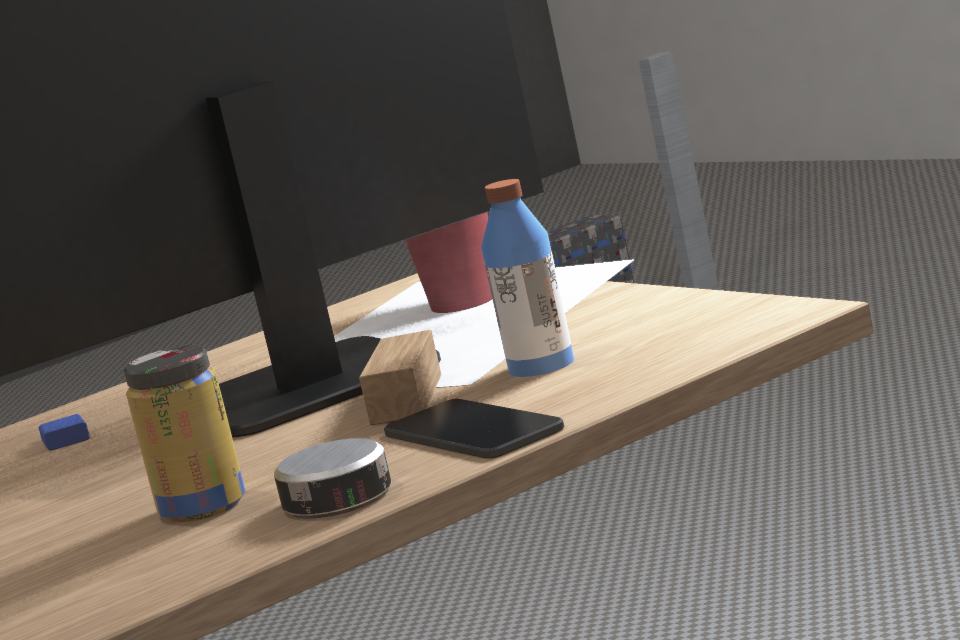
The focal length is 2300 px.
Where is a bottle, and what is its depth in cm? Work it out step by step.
Position in the image: (524, 285)
Endpoints: (501, 181), (542, 373)
Size in pixels = √((542 − 501)² + (373 − 181)²) = 196 px
Real size ≈ 16.8 cm
Distance = focal length × real size / size in pixels = 2300 × 16.8 / 196 = 197.1 cm
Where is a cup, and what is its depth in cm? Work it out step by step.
Position in the image: (452, 265)
Endpoints: (446, 226), (473, 307)
Size in pixels = √((473 − 446)² + (307 − 226)²) = 85 px
Real size ≈ 8.8 cm
Distance = focal length × real size / size in pixels = 2300 × 8.8 / 85 = 238.1 cm
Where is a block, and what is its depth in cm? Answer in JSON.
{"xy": [400, 377], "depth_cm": 190.7}
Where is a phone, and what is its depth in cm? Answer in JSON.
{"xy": [474, 428], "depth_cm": 181.9}
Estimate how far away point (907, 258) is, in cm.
478.3
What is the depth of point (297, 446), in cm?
191.0
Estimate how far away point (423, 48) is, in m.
2.118
